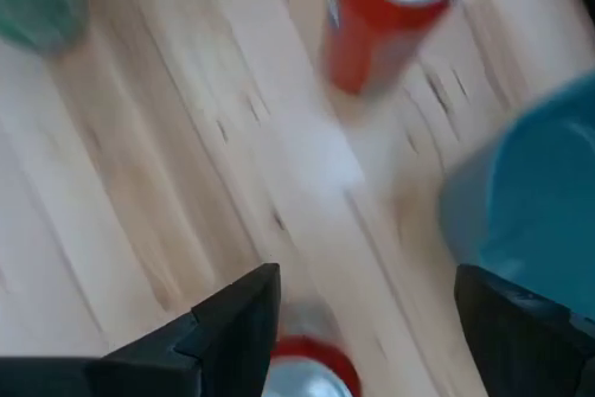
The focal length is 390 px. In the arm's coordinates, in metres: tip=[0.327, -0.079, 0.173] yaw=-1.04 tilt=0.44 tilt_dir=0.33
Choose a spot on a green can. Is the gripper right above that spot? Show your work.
Green can: pixel (40, 24)
Where the gripper would land: (326, 257)
Gap right in the image ≈ -0.185 m
Gap up in the image ≈ 0.149 m
Image right, in the arm's axes = (cos(yaw), sin(yaw)) = (cos(-1.04), sin(-1.04)) = (0.506, -0.862)
Image up, in the arm's axes = (-sin(yaw), cos(yaw)) = (0.862, 0.506)
Move = gap right × image right + gap up × image up = -0.185 × (0.506, -0.862) + 0.149 × (0.862, 0.506) = (0.035, 0.235) m
Goal = tip + move = (0.327, -0.079) + (0.035, 0.235) = (0.362, 0.156) m
Length of the move = √(0.035² + 0.235²) = 0.238 m
Lined up (within 0.02 m)? 0.238 ≥ 0.02, so no
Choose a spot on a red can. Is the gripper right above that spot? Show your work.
Red can: pixel (378, 29)
Where the gripper would land: (326, 257)
Gap right in the image ≈ 0.018 m
Gap up in the image ≈ 0.117 m
Image right, in the arm's axes = (cos(yaw), sin(yaw)) = (cos(-1.04), sin(-1.04)) = (0.506, -0.862)
Image up, in the arm's axes = (-sin(yaw), cos(yaw)) = (0.862, 0.506)
Move = gap right × image right + gap up × image up = 0.018 × (0.506, -0.862) + 0.117 × (0.862, 0.506) = (0.110, 0.044) m
Goal = tip + move = (0.327, -0.079) + (0.110, 0.044) = (0.437, -0.035) m
Length of the move = √(0.110² + 0.044²) = 0.118 m
Lined up (within 0.02 m)? 0.118 ≥ 0.02, so no
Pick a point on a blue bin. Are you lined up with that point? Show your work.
Blue bin: pixel (573, 206)
Where the gripper would land: (326, 257)
Gap right in the image ≈ 0.195 m
Gap up in the image ≈ 0.041 m
Image right, in the arm's axes = (cos(yaw), sin(yaw)) = (cos(-1.04), sin(-1.04)) = (0.506, -0.862)
Image up, in the arm's axes = (-sin(yaw), cos(yaw)) = (0.862, 0.506)
Move = gap right × image right + gap up × image up = 0.195 × (0.506, -0.862) + 0.041 × (0.862, 0.506) = (0.134, -0.147) m
Goal = tip + move = (0.327, -0.079) + (0.134, -0.147) = (0.461, -0.226) m
Length of the move = √(0.134² + (-0.147)²) = 0.199 m
Lined up (within 0.02 m)? 0.199 ≥ 0.02, so no
